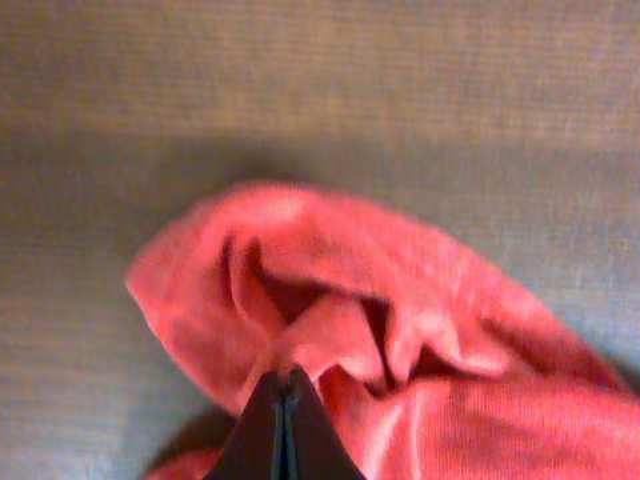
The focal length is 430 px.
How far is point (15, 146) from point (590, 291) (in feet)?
0.612

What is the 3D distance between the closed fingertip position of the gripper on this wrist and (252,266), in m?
0.046

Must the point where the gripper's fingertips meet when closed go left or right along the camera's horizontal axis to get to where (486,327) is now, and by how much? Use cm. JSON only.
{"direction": "right", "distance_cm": 5.8}

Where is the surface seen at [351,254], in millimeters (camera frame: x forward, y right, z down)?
(129, 9, 4)

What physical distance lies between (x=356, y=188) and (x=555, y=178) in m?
0.060

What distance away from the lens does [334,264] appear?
128 mm

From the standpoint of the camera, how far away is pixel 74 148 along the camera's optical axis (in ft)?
0.431

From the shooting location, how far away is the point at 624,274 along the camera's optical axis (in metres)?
0.139

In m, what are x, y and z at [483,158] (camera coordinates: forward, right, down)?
(0.135, 0.049, -0.025)

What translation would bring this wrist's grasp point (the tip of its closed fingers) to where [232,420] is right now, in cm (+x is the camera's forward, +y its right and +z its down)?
(4.3, -2.1, 2.5)

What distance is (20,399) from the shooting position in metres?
0.136

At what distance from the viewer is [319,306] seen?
0.424 feet

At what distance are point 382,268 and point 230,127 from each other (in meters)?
0.063

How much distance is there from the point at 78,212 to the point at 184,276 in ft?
0.134

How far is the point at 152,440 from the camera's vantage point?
0.138 m

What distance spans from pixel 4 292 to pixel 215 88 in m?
0.095

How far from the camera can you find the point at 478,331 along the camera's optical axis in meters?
0.136

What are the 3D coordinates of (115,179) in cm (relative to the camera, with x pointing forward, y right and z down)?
(13.2, -6.5, -1.9)

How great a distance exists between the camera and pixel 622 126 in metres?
0.136

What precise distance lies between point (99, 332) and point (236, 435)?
0.091m

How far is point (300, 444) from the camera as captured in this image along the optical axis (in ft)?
0.206

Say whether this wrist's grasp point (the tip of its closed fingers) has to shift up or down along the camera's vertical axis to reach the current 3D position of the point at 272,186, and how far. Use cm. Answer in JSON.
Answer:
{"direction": "up", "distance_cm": 5.0}
